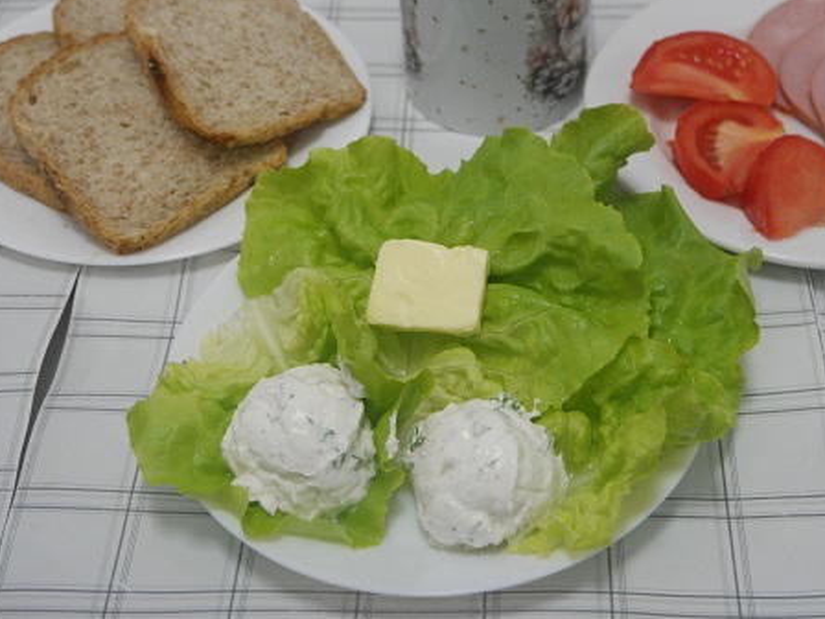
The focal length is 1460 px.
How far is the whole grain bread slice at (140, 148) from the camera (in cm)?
60.2
